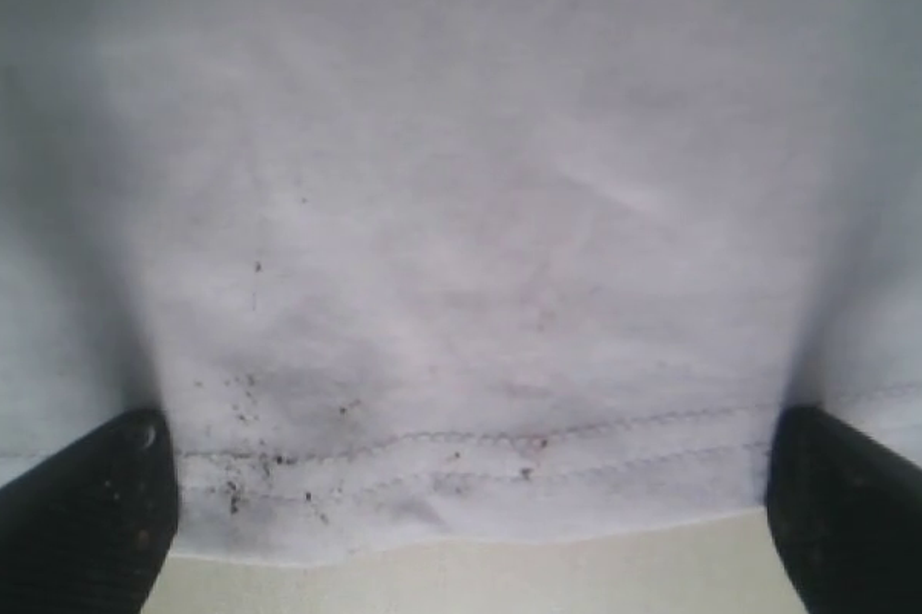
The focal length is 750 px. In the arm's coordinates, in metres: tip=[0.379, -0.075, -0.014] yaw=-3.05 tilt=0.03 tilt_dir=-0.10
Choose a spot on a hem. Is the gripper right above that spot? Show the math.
Hem: at (474, 470)
Where the gripper would land: (480, 467)
Offset right in the image ~ -0.001 m
Offset up in the image ~ 0.000 m
Image right, in the arm's axes = (cos(yaw), sin(yaw)) = (cos(-3.05), sin(-3.05)) = (-0.996, -0.091)
Image up, in the arm's axes = (-sin(yaw), cos(yaw)) = (0.091, -0.996)
Move = offset right * image right + offset up * image up = -0.001 * (-0.996, -0.091) + 0.000 * (0.091, -0.996) = (0.001, 0.000) m
Target = tip + move = (0.379, -0.075) + (0.001, 0.000) = (0.380, -0.075) m
Length of the move = sqrt(0.001**2 + 0.000**2) = 0.001 m
Lined up (within 0.02 m)? 0.001 < 0.02, so yes
